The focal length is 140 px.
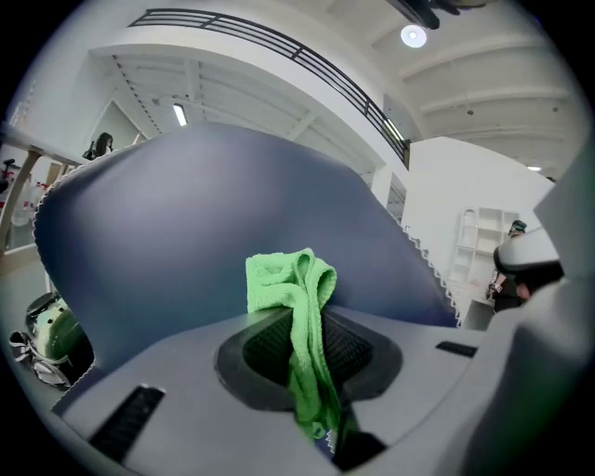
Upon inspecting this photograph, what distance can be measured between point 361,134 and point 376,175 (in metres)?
0.82

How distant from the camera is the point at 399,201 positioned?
368.7 cm

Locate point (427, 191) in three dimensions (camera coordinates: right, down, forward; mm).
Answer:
(2540, -943, 2164)

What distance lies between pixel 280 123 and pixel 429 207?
3230 mm

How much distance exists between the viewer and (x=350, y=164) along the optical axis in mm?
2858

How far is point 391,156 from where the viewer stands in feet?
6.99

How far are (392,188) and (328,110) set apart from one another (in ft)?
7.74

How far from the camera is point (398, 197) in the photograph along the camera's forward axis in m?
3.50

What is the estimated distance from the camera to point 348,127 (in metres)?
1.60

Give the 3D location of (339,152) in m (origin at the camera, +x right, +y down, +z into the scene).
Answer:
(0.808, -1.765, 2.554)

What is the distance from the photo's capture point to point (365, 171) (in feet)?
9.56

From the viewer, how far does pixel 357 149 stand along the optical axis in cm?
229.9

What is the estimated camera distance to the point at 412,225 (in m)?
2.35

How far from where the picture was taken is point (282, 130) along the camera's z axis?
2.33 meters

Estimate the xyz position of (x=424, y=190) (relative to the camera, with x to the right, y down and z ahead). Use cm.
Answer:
(251.7, -97.5, 221.7)
